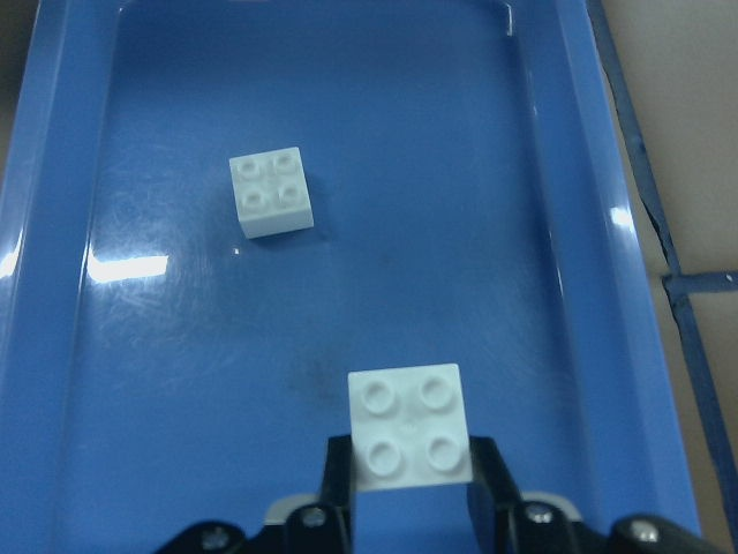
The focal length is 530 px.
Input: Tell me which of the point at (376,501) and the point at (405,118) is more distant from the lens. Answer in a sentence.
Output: The point at (405,118) is more distant.
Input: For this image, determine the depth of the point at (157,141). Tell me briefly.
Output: Maybe 26.1 cm.
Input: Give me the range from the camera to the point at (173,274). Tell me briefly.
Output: Close to 23.9 cm.
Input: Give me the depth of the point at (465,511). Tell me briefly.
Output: Looks like 12.0 cm.
